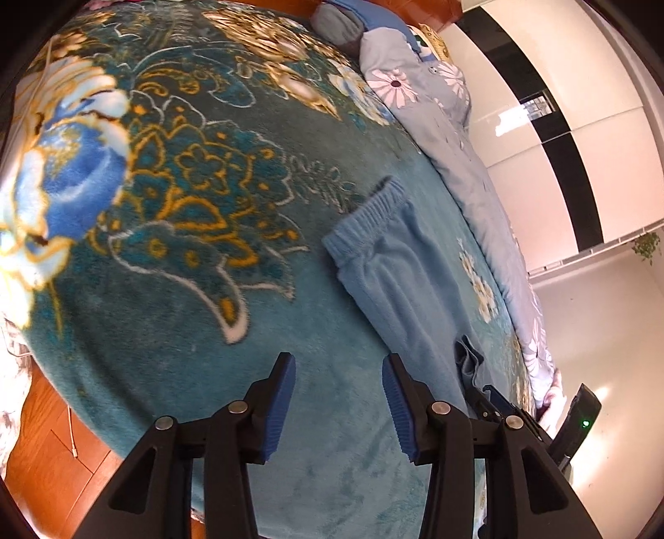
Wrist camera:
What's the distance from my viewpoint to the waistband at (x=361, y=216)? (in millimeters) About 175 millimeters.
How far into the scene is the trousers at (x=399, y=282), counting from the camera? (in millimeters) About 207 millimeters.
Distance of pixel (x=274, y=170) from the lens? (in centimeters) The camera is 17.8 centimeters from pixel (x=274, y=170).
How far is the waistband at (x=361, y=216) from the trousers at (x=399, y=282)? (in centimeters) I get 6.6 centimeters.
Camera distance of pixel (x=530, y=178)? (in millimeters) 1333 millimeters.
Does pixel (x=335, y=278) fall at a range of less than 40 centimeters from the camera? Yep.
